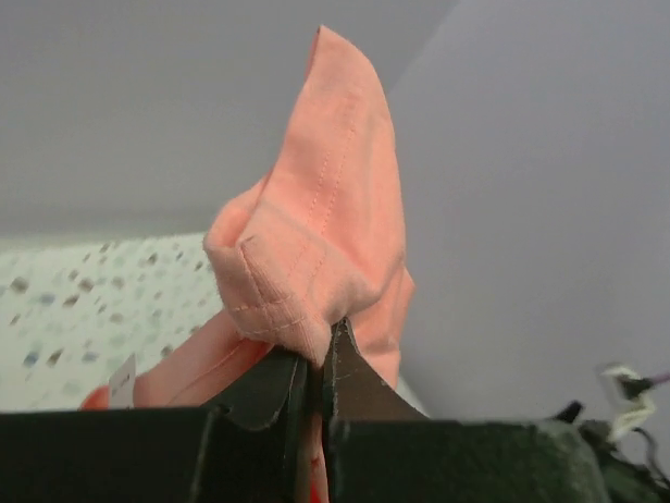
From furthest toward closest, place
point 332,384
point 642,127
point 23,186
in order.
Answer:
1. point 642,127
2. point 23,186
3. point 332,384

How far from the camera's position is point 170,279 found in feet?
2.131

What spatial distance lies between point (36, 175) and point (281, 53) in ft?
1.114

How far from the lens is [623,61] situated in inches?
23.32

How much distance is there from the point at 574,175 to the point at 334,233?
0.648m

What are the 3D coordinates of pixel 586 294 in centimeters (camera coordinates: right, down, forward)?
(40.0, 6.8, 65.9)

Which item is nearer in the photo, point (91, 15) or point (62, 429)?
point (62, 429)

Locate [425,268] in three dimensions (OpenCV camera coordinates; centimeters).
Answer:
(17.6, 3.3, 81.8)

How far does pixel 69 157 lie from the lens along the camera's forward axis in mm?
508

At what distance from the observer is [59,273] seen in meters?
0.550

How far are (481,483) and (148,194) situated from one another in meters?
0.685

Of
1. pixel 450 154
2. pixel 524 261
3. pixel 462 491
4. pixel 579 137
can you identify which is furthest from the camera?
pixel 450 154

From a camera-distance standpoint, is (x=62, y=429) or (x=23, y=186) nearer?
(x=62, y=429)

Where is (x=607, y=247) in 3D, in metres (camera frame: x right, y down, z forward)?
(0.419, -0.006, 0.636)

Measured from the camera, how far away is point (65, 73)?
43.0 cm

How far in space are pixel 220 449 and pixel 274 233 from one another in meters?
0.079

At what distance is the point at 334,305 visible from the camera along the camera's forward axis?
0.397ft

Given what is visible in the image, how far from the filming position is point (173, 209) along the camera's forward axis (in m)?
0.706

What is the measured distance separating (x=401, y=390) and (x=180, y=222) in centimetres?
51.4

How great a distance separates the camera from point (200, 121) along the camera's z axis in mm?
588

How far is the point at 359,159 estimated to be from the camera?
0.482 feet

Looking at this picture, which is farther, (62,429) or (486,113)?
(486,113)
